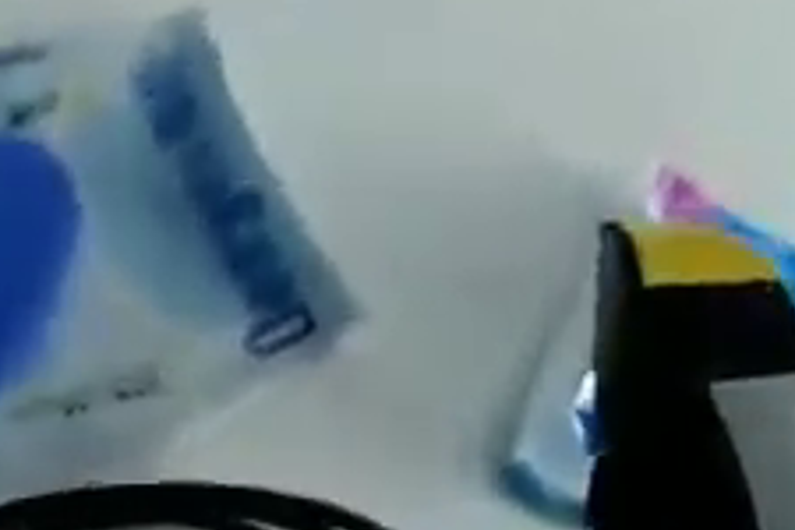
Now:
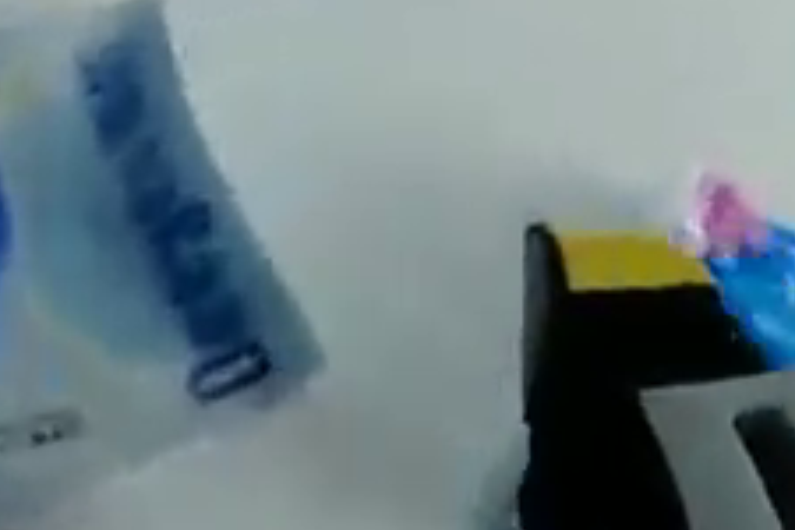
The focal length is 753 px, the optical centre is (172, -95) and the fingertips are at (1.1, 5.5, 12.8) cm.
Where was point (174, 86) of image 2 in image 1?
[223, 94]
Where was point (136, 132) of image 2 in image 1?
[191, 135]
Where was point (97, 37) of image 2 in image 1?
[148, 51]
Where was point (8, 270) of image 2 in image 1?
[84, 254]
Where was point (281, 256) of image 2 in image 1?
[322, 234]
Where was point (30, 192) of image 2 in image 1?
[100, 189]
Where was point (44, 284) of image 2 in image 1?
[118, 265]
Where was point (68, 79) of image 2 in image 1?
[125, 88]
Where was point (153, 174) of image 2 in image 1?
[208, 169]
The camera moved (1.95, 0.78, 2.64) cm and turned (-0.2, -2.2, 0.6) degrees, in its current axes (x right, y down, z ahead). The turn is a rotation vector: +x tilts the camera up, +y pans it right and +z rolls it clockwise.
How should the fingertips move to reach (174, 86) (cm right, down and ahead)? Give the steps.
Match in image 1: (223, 94)
Lens distortion: small
Without the rotation = (223, 94) rotated by (0.2, 2.2, -0.6) degrees = (254, 91)
Parallax in x = 254 - 174 = 80 px
Pixels from centre = 254 - 172 = 82 px
Depth = (focal length * move right - pixels from centre * move ahead) / parallax = (753 * 1.95 - 82 * 2.64) / 80 = (1468.35 - 216.48) / 80 = 1251.87 / 80 = 15.6 cm
Right of the camera = (x - centre x) * depth / focal length = (174 - 172) * 15.6 / 753 = 0.0 cm
Down from the camera = (y - centre y) * depth / focal length = (86 - (-95)) * 15.6 / 753 = 3.7 cm
From the fingertips = (right, down, depth) - fingertips = (0.0, 3.7, 15.6) - (1.1, 5.5, 12.8) = (-1.1, -1.8, 2.8) cm
Between the fingers? no
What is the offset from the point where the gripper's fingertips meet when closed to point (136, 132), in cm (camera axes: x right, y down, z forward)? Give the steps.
Match in image 1: (191, 135)
Lens distortion: small
Without the rotation = (191, 135) rotated by (0.2, 2.2, -0.6) degrees = (222, 132)
Parallax in x = 222 - 136 = 86 px
Pixels from centre = 222 - 172 = 50 px
Depth = (focal length * move right - pixels from centre * move ahead) / parallax = (753 * 1.95 - 50 * 2.64) / 86 = (1468.35 - 132) / 86 = 1336.35 / 86 = 15.5 cm
Right of the camera: about -0.8 cm
Down from the camera: about 4.9 cm
From the fingertips = (right, down, depth) - fingertips = (-0.8, 4.9, 15.5) - (1.1, 5.5, 12.8) = (-1.9, -0.6, 2.7) cm
Between the fingers? no
